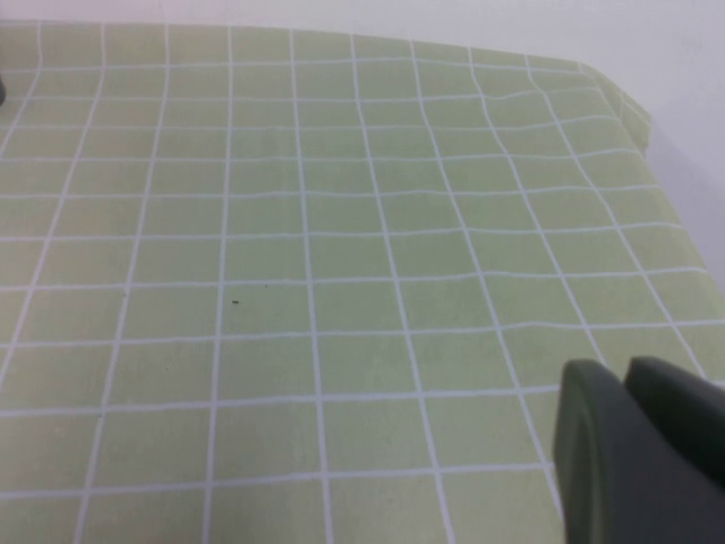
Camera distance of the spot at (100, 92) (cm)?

50.0 cm

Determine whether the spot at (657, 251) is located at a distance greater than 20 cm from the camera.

yes

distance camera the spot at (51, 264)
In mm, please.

369 mm

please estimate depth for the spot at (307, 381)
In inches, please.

12.8 in

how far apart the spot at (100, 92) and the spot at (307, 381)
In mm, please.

302 mm

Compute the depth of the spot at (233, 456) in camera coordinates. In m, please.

0.292 m

